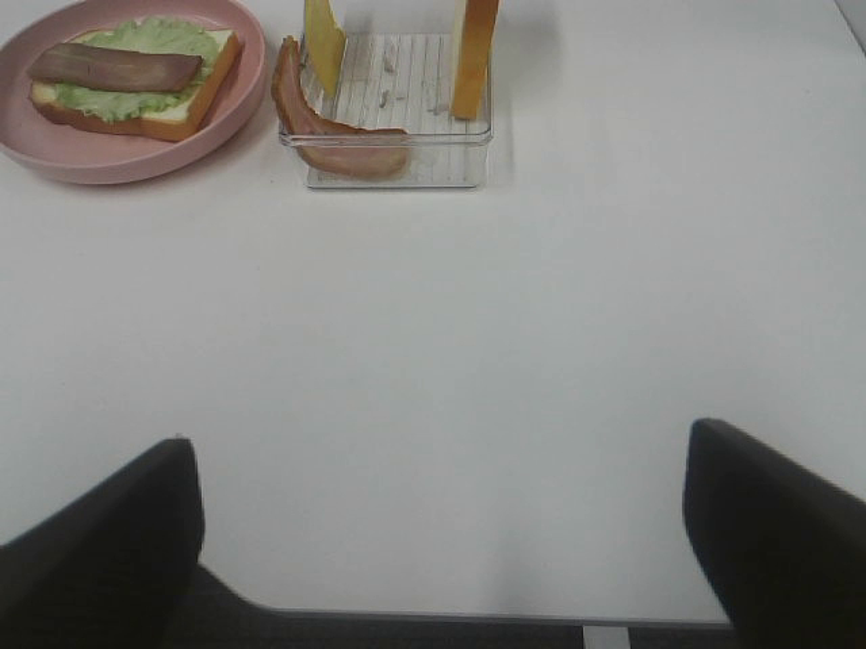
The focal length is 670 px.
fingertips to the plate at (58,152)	44.8 centimetres
